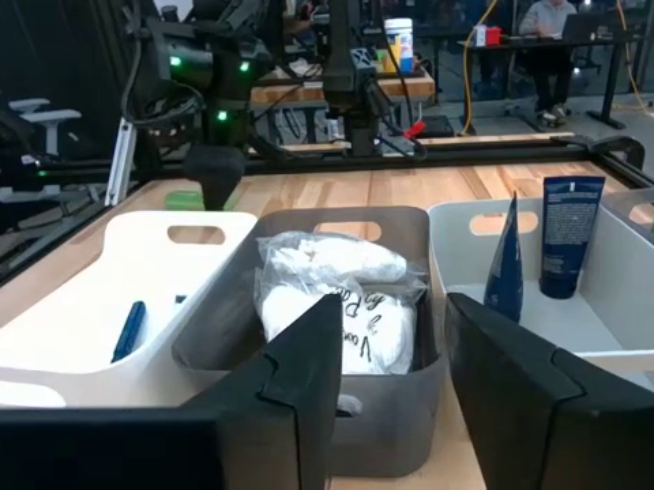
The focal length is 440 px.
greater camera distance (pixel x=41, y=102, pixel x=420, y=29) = Pixel x=420, y=29
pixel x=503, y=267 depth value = 30.9 centimetres
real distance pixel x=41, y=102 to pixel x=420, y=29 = 298.7 centimetres
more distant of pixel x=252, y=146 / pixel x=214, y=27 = Pixel x=252, y=146
